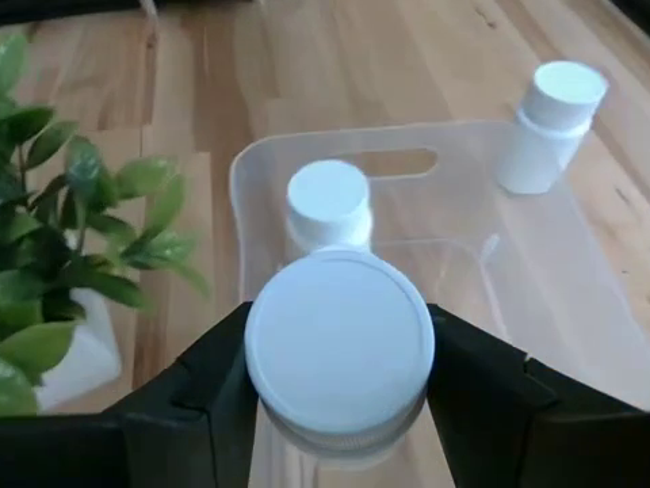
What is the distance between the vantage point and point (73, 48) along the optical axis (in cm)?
40.3

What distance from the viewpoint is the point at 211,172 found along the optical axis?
1.004ft

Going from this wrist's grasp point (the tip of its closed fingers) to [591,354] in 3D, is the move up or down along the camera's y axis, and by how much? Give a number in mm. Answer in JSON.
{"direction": "down", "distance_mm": 37}

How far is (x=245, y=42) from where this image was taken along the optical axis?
1.304 feet

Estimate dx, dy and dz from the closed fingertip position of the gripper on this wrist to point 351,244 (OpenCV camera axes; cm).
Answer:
(0.6, -1.8, 7.7)

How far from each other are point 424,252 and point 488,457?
0.637ft

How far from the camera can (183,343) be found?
234 millimetres

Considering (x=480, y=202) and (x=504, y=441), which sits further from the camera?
(x=480, y=202)

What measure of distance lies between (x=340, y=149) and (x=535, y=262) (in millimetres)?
136

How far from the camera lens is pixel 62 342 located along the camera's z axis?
0.120 metres

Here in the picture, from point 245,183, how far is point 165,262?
0.197 feet

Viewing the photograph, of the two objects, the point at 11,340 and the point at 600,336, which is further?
the point at 600,336

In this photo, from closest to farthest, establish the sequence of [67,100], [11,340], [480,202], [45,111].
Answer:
[11,340] → [45,111] → [480,202] → [67,100]

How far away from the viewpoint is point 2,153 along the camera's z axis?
0.140 meters

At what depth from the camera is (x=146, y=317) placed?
243 millimetres

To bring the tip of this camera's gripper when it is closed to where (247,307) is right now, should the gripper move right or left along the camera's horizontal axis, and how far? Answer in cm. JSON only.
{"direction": "left", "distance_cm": 2.3}

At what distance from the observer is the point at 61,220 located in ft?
0.505

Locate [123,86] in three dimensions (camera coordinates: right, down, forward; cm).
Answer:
(-17.4, -13.6, 36.7)

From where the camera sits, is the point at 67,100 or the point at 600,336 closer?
the point at 600,336

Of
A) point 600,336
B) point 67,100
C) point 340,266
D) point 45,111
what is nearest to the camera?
point 340,266

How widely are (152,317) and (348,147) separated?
0.474ft

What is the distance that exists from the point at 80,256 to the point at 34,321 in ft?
0.109

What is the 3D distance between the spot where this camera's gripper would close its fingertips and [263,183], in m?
0.105

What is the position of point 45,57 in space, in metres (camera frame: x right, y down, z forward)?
(-0.265, -0.176, 0.396)

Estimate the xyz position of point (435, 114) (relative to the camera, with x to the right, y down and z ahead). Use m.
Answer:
(0.083, -0.097, 0.332)

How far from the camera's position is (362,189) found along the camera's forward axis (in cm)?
19.1

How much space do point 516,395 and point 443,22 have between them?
415 millimetres
